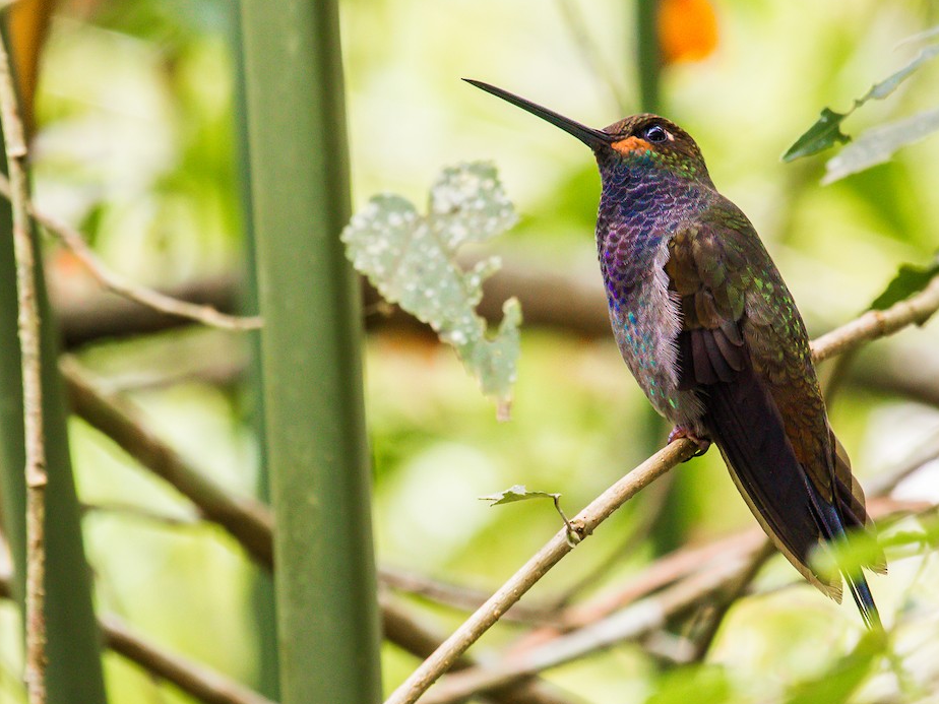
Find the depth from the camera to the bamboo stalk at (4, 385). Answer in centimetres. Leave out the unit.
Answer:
34.1
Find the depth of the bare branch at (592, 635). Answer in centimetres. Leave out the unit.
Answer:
48.3
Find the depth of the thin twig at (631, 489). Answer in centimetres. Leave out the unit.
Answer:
30.7
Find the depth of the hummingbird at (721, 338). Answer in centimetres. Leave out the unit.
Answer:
37.2
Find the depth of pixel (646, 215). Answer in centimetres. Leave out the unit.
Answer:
39.9
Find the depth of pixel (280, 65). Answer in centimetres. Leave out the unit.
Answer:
30.8
